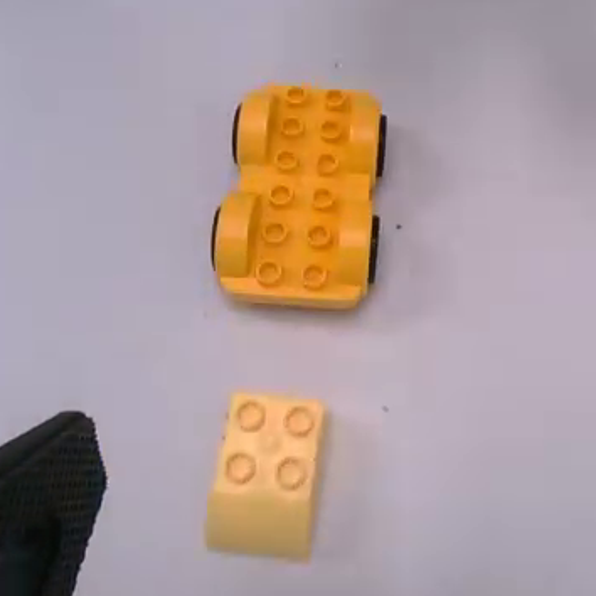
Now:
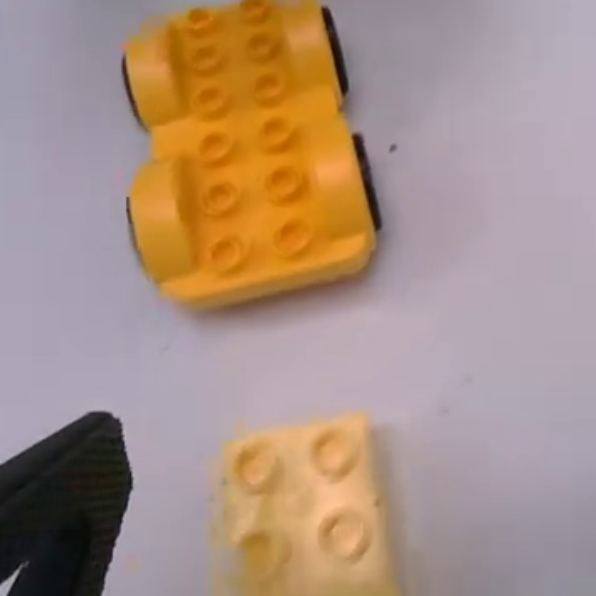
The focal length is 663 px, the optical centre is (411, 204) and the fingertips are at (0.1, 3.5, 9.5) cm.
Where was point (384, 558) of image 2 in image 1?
[309, 492]
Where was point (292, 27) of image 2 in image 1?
[355, 123]
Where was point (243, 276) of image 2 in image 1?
[275, 290]
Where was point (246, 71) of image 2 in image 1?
[316, 146]
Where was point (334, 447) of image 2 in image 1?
[300, 417]
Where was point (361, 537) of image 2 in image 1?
[300, 476]
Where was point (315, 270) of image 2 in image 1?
[323, 300]
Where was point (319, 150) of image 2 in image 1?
[348, 220]
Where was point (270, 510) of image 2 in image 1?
[251, 443]
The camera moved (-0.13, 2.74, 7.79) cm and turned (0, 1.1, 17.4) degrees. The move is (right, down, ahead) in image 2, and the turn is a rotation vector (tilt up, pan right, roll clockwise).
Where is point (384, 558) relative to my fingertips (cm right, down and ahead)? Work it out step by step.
Match in image 1: (309, 492)
Lens distortion: small
With the camera's turn undone = (309, 492) rotated by (0, -1.1, -17.4) degrees = (387, 512)
Disparity in y = 512 - 558 = -46 px
Pixels from centre = 512 - 204 = 308 px
Depth = (focal length * move down - pixels from centre * move ahead) / disparity = (663 * 2.74 - 308 * 7.79) / (-46) = (1816.62 - 2399.32) / (-46) = -582.7 / (-46) = 12.7 cm
Right of the camera = (x - centre x) * depth / focal length = (384 - 411) * 12.7 / 663 = -0.5 cm
Down from the camera = (y - centre y) * depth / focal length = (558 - 204) * 12.7 / 663 = 6.8 cm
From the fingertips = (right, down, depth) - fingertips = (-0.5, 6.8, 12.7) - (0.1, 3.5, 9.5) = (-0.6, 3.3, 3.2) cm
Between the fingers? no
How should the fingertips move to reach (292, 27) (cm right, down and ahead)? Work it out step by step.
Match in image 1: (355, 123)
Lens distortion: small
With the camera's turn undone = (355, 123) rotated by (0, -1.1, -17.4) degrees = (321, 145)
Disparity in y = 145 - 27 = 118 px
Pixels from centre = 145 - 204 = -59 px
Depth = (focal length * move down - pixels from centre * move ahead) / disparity = (663 * 2.74 - (-59) * 7.79) / 118 = (1816.62 - (-459.61)) / 118 = 2276.23 / 118 = 19.3 cm
Right of the camera = (x - centre x) * depth / focal length = (292 - 411) * 19.3 / 663 = -3.5 cm
Down from the camera = (y - centre y) * depth / focal length = (27 - 204) * 19.3 / 663 = -5.2 cm
From the fingertips = (right, down, depth) - fingertips = (-3.5, -5.2, 19.3) - (0.1, 3.5, 9.5) = (-3.6, -8.7, 9.8) cm
Between the fingers? no
